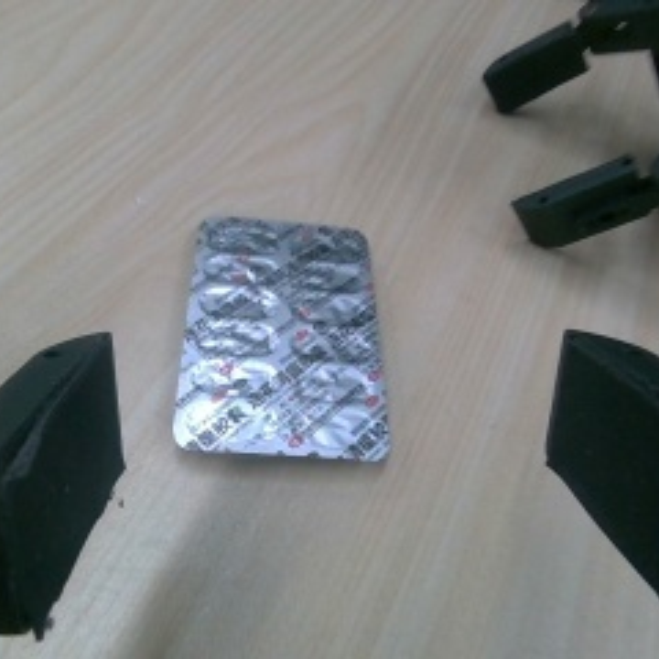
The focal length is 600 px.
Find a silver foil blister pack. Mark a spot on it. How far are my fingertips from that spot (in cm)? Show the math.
Where the fingertips would meet: pixel (328, 369), depth ≈ 11.4 cm
Silver foil blister pack: pixel (278, 391), depth ≈ 16.3 cm
Forward = object depth - fingertip depth = 16.3 - 11.4 = 4.9 cm
Right of the fingertips ≈ -0.9 cm
Down from the fingertips ≈ 0.9 cm
Straight-line distance = sqrt(forward^2 + right^2 + down^2) = sqrt(4.9^2 + (-0.9)^2 + 0.9^2) = 5.1 cm
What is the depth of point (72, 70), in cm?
25.3
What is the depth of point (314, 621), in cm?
13.8
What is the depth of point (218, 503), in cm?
15.2
